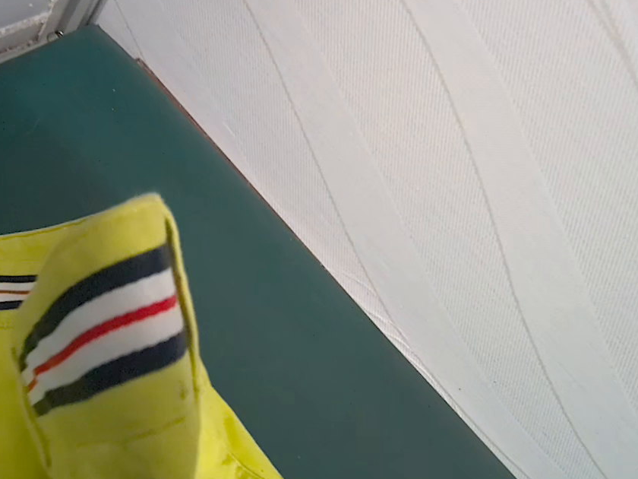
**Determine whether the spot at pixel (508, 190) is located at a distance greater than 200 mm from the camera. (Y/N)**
Y

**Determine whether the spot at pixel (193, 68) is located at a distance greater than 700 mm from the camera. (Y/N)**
N

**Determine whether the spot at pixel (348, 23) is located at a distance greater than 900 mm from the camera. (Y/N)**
N

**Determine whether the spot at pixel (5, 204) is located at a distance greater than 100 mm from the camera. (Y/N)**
Y

